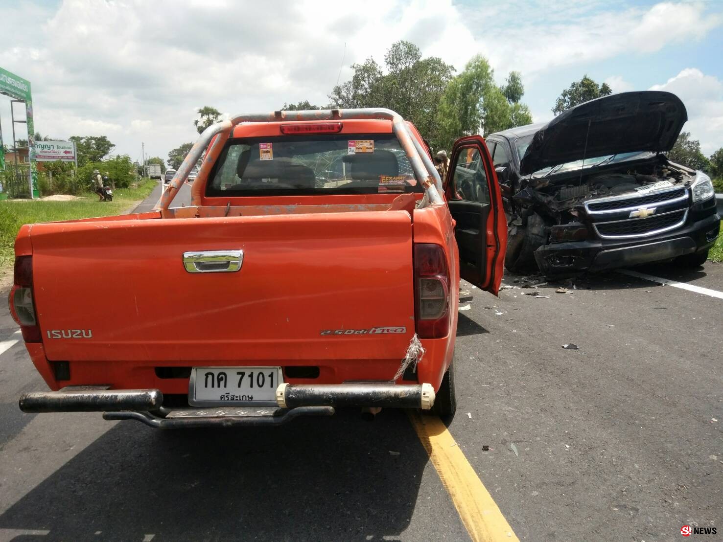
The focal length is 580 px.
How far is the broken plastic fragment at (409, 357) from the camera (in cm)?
258.2
